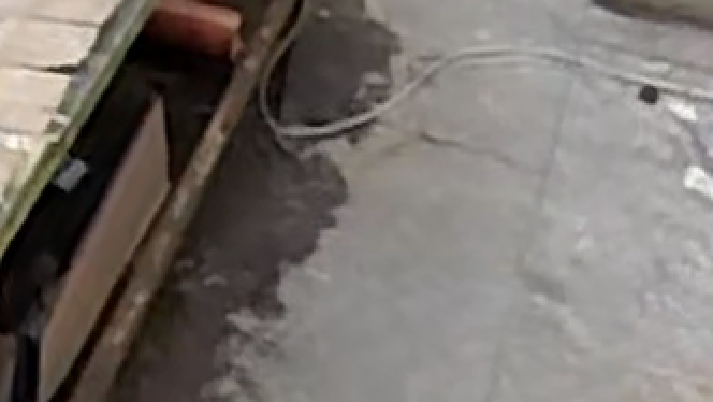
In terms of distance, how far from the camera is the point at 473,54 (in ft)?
7.907

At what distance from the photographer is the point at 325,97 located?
7.479 feet

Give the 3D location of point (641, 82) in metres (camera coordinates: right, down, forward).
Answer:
(0.383, -0.161, 2.392)

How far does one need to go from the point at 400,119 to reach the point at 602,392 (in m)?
0.516

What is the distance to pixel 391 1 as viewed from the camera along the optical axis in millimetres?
2492

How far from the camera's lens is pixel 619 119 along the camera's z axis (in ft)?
7.677

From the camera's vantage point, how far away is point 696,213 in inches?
85.53

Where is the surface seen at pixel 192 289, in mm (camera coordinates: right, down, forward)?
(-186, 100, 1952)

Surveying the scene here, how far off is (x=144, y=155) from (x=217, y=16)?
0.510 metres

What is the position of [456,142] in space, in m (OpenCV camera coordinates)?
(0.127, -0.075, 2.243)

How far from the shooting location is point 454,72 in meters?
2.377

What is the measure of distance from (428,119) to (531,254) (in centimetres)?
27.8

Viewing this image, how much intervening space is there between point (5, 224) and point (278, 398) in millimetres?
932

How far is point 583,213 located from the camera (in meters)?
2.158

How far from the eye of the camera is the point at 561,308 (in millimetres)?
2015

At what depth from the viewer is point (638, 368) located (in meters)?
1.941
